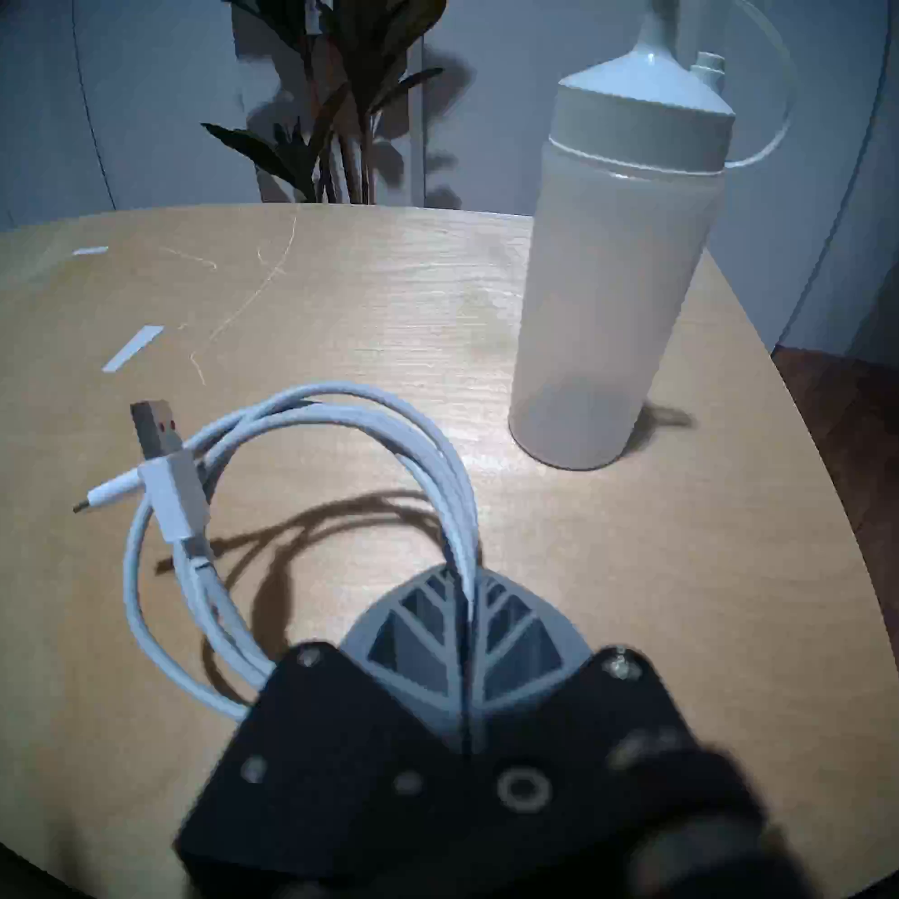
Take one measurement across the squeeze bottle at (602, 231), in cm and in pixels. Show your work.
Real span ≈ 4.7 cm
Edge pixels: (534, 221), (703, 246)
Span in pixels = √((703 - 534)² + (246 - 221)²) = 171 px
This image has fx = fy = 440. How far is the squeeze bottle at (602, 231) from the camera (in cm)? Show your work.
Distance = focal length · real span / span in pixels = 440 · 4.7 / 171 = 12.1 cm
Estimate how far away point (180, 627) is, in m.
0.13
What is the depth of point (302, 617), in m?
0.13
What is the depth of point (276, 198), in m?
1.32
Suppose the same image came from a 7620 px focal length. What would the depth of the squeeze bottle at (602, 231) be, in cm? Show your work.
Distance = focal length · real span / span in pixels = 7620 · 4.7 / 171 = 209.4 cm
